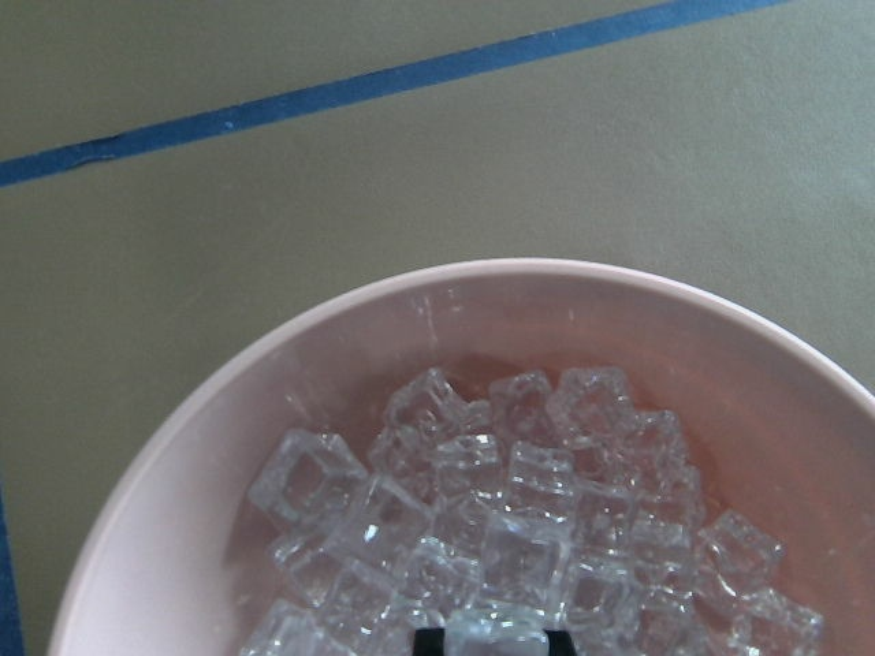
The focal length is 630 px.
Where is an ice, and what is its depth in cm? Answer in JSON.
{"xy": [305, 485], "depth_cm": 18.9}
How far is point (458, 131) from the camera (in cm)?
24.2
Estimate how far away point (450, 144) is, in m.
0.242
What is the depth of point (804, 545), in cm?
17.5
